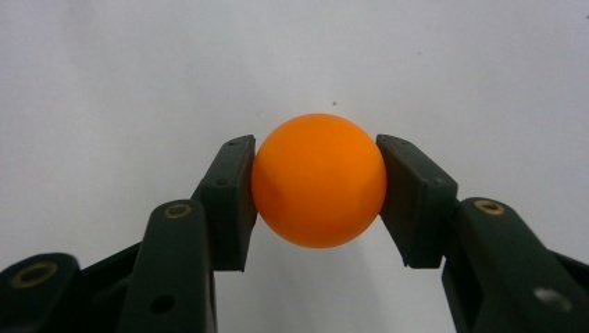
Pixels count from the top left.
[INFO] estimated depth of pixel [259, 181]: 10 centimeters.
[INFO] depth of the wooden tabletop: No wooden tabletop in this image.
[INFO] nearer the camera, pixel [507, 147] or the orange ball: The orange ball.
